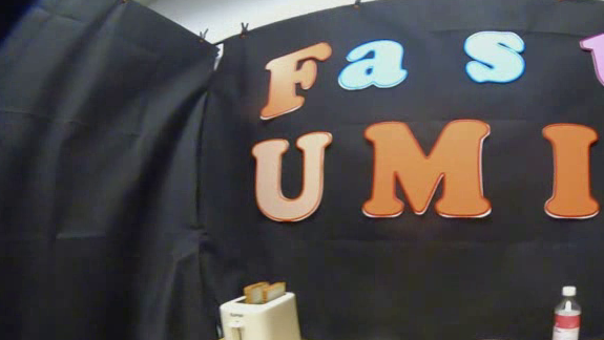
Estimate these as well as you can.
Operator: Quick one: depth of the spot at pixel column 241, row 280? Measure in cm.
Robot: 108.8 centimeters
Operator: What's the range from the camera to the spot at pixel column 549, row 181? Measure in cm.
Robot: 72.8 centimeters
Operator: At which pixel can you see a white toaster, and how far away, in cm? If something is missing from the image, reply skip.
Robot: column 259, row 326, 63.8 centimeters
Operator: Where in the image do you see the bottle, and how far from the camera (in cm)? If something is missing from the image, reply skip.
Robot: column 565, row 323, 48.8 centimeters
